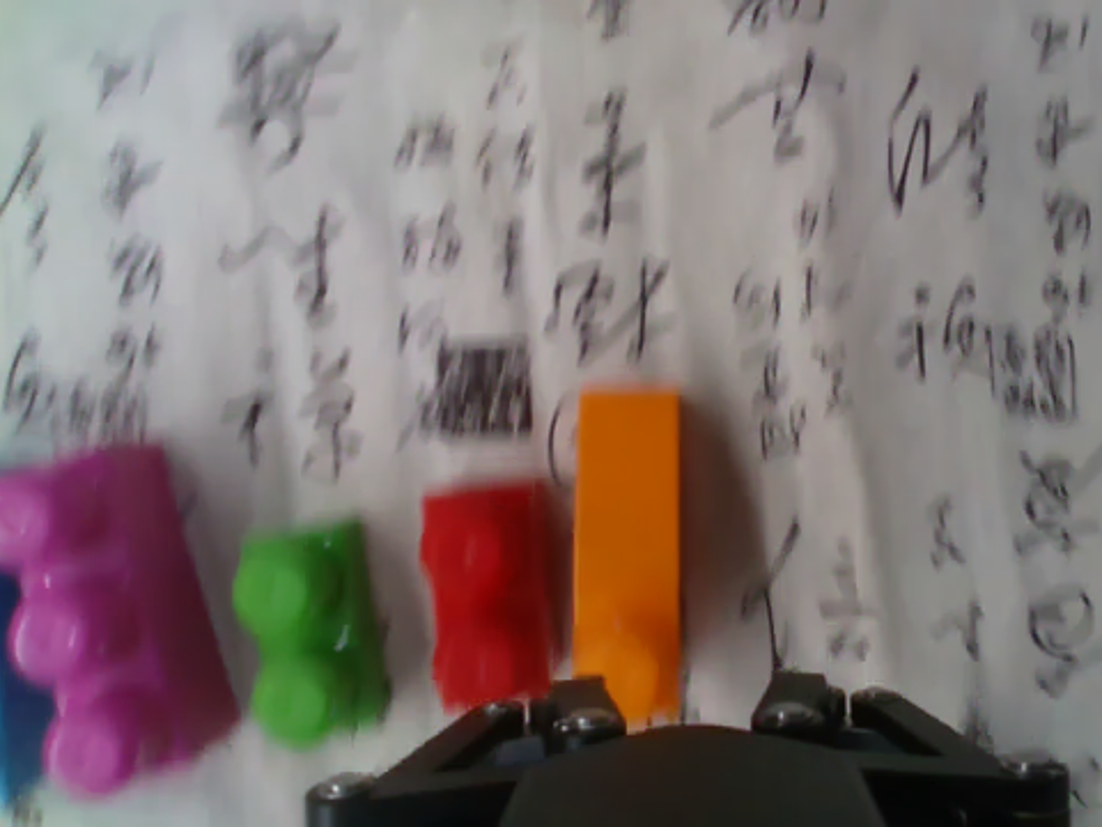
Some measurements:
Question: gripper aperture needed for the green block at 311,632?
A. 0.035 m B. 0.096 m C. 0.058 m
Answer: A.

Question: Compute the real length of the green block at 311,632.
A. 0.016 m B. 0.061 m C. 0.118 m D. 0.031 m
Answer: B.

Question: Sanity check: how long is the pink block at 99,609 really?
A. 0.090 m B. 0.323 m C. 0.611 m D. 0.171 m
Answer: A.

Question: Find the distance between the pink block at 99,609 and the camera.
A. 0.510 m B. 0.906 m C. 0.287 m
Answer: C.

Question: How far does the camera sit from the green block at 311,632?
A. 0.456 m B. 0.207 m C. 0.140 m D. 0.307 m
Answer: D.

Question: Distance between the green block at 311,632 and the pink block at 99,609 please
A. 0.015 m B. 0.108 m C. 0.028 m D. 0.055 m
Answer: D.

